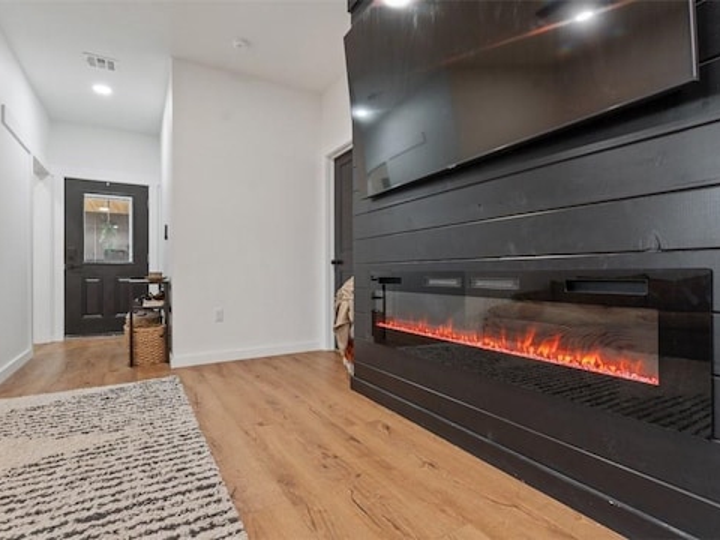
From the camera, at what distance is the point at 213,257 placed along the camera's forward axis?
3.61 metres

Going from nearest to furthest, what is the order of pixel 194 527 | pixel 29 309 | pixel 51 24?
pixel 194 527
pixel 51 24
pixel 29 309

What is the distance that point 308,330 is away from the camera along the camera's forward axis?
13.2 feet

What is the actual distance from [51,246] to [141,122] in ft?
5.85

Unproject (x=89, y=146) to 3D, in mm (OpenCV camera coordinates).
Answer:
(-3264, -1498, 5164)

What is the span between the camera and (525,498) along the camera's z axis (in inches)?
51.1

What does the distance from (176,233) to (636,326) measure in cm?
331

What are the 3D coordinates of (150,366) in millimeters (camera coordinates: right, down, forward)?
(-1715, 798, 3489)

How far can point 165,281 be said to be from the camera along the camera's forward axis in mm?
3944

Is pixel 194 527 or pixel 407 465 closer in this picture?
pixel 194 527

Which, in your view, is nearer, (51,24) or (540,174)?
(540,174)

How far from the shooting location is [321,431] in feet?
6.40

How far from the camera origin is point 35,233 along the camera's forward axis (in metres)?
4.83

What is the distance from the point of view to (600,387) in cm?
114

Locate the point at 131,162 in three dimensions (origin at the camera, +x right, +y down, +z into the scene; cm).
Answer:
(-289, -136, 540)

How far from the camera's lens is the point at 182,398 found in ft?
8.20

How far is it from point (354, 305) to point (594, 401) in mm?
1633

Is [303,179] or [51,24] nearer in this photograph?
[51,24]

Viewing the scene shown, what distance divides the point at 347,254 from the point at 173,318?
1.56m

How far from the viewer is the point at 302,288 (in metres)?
4.01

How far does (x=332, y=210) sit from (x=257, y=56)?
144 cm

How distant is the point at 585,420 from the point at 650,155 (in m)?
0.77

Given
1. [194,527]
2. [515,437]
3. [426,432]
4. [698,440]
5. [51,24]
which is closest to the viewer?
[698,440]
